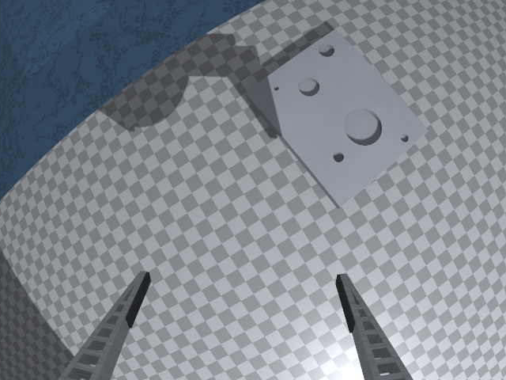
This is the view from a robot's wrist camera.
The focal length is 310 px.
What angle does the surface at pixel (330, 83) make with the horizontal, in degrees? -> 0°
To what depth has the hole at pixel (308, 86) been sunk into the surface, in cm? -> 0.7 centimeters
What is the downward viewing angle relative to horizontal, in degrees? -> 82°
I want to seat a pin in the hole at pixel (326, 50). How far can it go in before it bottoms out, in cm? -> 0.8 centimeters
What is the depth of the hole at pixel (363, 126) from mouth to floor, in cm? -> 0.7 centimeters
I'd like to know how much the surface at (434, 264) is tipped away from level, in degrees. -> 0°
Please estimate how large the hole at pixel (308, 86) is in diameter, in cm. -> 2.0 centimeters
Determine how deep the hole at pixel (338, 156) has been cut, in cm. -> 0.8 centimeters
